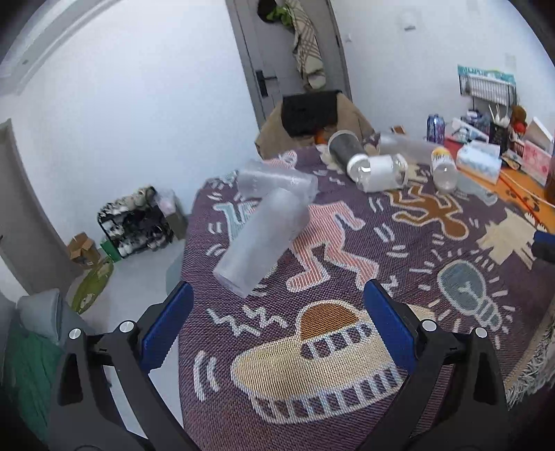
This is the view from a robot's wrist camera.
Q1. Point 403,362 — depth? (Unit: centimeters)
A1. 6.0 cm.

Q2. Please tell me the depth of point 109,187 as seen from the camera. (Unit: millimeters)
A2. 1513 mm.

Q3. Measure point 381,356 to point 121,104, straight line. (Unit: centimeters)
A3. 203.4 cm.

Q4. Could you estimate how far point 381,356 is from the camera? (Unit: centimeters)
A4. 16.8 cm.

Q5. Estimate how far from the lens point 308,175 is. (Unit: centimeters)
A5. 40.5 cm.

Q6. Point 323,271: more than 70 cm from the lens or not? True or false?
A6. False.

